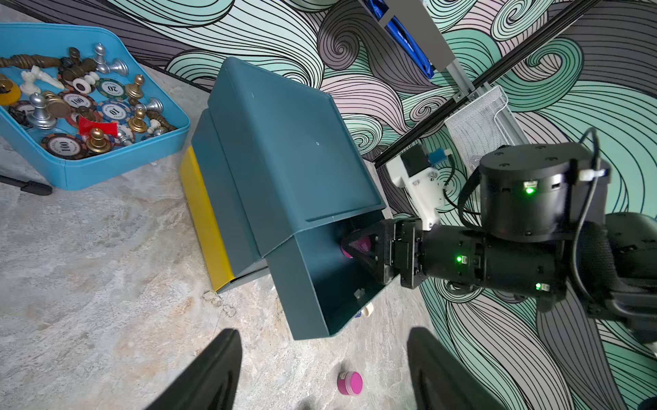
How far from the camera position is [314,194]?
0.810 ft

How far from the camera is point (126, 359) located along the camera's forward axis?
0.26 m

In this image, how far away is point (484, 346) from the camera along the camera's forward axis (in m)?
0.65

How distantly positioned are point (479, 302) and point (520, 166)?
0.64m

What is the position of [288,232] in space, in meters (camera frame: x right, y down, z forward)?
(-0.034, 0.022, 0.216)

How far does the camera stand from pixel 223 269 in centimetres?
31.3

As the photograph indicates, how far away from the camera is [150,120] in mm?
390

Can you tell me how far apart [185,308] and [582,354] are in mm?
826

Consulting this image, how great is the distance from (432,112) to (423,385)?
84.1 cm

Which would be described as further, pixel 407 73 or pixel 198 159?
pixel 407 73

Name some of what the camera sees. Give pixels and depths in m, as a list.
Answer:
- dark teal drawer cabinet [284,142]: 0.250 m
- magenta can [350,383]: 0.400 m

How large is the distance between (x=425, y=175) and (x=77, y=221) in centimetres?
43.5

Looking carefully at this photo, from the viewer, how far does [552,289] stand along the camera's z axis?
0.19 m

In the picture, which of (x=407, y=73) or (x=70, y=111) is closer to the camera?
(x=70, y=111)

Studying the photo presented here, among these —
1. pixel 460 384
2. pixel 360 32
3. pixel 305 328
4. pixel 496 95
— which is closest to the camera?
pixel 460 384

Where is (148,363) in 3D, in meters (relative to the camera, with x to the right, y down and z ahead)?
(-0.210, 0.173, 0.273)

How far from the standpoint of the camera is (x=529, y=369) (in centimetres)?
58.3

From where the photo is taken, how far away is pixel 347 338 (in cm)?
46.8
